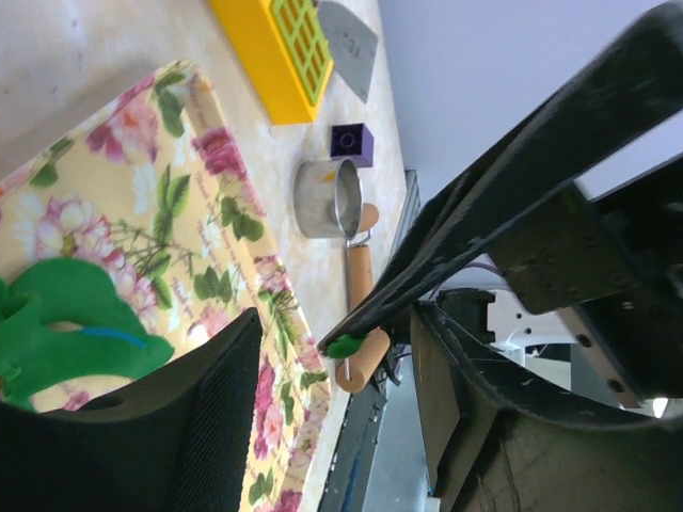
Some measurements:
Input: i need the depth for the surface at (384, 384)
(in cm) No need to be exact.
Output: 61 cm
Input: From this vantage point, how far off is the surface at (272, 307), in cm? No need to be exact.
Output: 33 cm
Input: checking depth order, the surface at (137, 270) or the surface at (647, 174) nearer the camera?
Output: The surface at (647, 174)
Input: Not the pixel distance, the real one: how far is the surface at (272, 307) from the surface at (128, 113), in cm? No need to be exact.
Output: 17 cm
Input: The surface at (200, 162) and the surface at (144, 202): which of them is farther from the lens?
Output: The surface at (200, 162)
